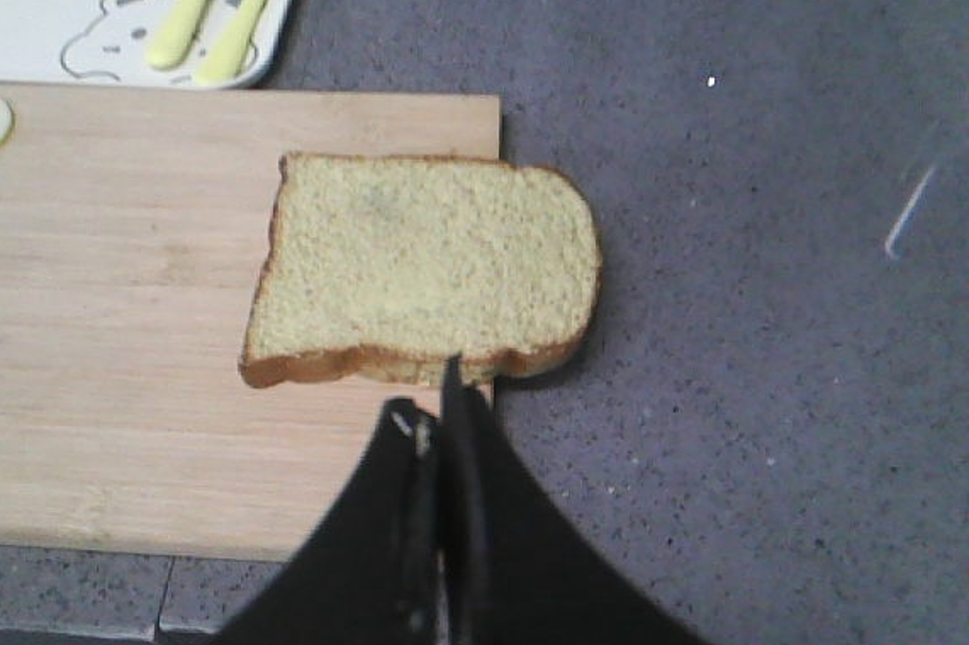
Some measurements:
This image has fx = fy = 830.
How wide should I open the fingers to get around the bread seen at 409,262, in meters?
roughly 0.139 meters
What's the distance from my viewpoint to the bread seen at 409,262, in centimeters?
Around 35.1 centimeters.
